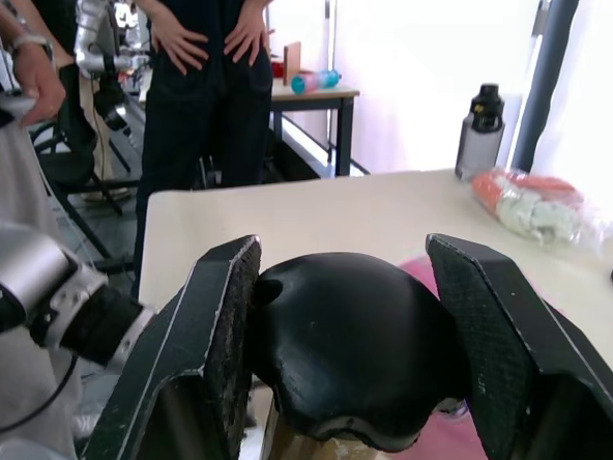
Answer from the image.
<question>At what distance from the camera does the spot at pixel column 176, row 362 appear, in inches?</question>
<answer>Its depth is about 2.3 in.</answer>
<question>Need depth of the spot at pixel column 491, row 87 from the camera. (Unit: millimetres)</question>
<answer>It's about 833 mm away.</answer>
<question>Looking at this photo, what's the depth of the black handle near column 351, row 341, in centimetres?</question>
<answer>Depth: 7.0 cm.</answer>
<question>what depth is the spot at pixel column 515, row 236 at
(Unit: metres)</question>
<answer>Maybe 0.682 m.</answer>
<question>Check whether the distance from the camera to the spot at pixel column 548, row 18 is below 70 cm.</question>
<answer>No.</answer>
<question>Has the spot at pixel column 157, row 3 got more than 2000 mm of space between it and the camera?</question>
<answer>No.</answer>
